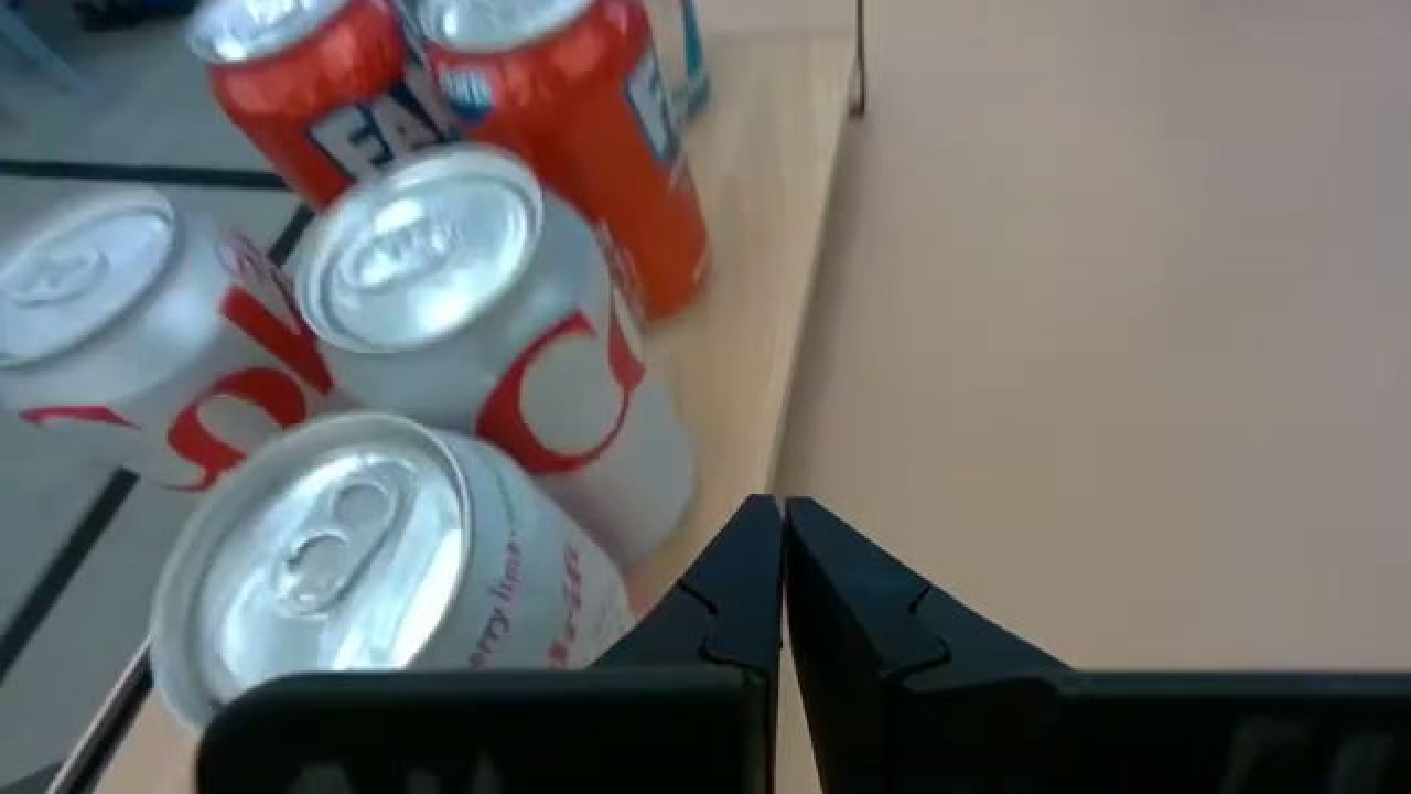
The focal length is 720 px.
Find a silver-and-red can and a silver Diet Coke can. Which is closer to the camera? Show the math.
Silver-and-red can: at (159, 349), depth ≈ 16.2 cm
Silver Diet Coke can: at (464, 305), depth ≈ 13.2 cm
Compare the depths: 13.2 < 16.2
Closer to the camera: silver Diet Coke can
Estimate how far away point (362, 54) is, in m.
0.213
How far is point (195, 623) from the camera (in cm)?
11.4
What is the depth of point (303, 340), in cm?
19.2
